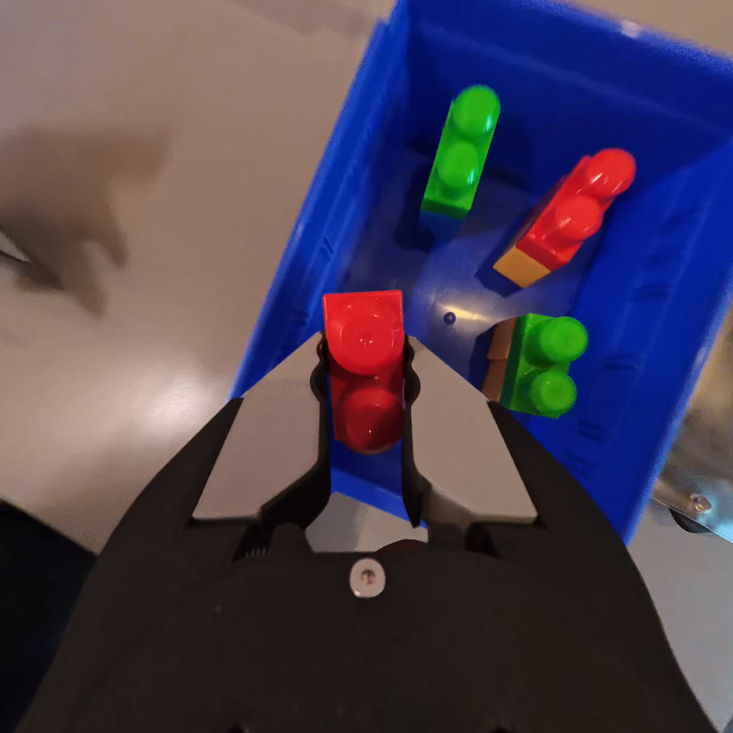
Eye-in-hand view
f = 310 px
Give me the depth of pixel (591,19). [centimeters] Answer in JSON.
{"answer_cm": 15.3}
Report the depth value at pixel (64,389). [centimeters] Answer in JSON.
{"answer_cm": 27.1}
quick check: pixel (362,355) or pixel (90,181) closer to cam? Answer in JSON.
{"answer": "pixel (362,355)"}
If I'm looking through this camera, how far away is pixel (225,711) in centimeters? Answer in JSON.
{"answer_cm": 3.8}
the depth at pixel (532,318) in centimeters? Answer in JSON.
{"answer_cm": 19.6}
How far back from the lens is pixel (676,152) in centimeters? Answer in JSON.
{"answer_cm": 19.1}
Pixel (676,152) to pixel (591,19), how far in centimeters? Answer in JSON.
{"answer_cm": 9.8}
how far between pixel (532,318) and pixel (90,181)
[centimeters] Answer in JSON.
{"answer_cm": 37.9}
